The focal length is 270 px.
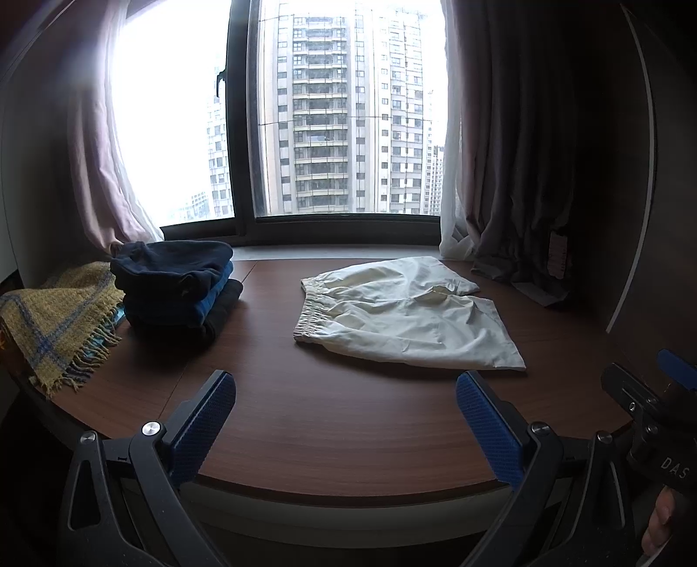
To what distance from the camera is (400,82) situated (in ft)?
2.031

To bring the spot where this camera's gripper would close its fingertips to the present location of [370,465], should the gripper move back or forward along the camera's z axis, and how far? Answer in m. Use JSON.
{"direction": "forward", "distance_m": 0.143}

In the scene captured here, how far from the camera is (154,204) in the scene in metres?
0.851

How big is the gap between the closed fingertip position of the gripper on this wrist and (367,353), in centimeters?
30.7

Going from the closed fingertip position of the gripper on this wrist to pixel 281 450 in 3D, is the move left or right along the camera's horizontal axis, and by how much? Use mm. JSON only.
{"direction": "left", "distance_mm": 80}

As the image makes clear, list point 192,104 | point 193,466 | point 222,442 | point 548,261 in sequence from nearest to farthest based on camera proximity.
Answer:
1. point 193,466
2. point 222,442
3. point 548,261
4. point 192,104

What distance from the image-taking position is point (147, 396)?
34.1cm

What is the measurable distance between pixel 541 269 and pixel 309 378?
636 mm

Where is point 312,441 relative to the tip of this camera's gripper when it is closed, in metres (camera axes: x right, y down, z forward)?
(-0.041, 0.148, 0.173)

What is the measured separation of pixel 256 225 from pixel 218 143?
344mm

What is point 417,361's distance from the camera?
41.1 centimetres

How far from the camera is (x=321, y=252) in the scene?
0.819m

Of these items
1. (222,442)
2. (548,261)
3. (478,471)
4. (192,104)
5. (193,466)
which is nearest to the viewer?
(193,466)

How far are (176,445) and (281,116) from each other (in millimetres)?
900

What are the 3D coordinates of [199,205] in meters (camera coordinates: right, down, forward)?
(-0.560, -0.353, 0.875)

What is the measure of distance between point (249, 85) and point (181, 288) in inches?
27.68

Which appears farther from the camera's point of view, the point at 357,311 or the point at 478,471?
the point at 357,311

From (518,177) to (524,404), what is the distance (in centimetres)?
48.6

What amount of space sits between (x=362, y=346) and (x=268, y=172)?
2.222ft

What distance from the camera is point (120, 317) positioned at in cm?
51.2

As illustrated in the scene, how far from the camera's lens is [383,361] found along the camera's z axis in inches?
16.72

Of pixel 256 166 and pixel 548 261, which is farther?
pixel 256 166

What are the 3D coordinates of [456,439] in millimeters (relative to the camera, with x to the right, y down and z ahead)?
(144, 185, 292)

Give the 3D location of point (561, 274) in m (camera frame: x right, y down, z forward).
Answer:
(0.601, -0.064, 0.567)

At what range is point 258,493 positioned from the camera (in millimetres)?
242

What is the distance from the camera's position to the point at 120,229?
67.7 cm

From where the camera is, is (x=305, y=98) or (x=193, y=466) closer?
(x=193, y=466)
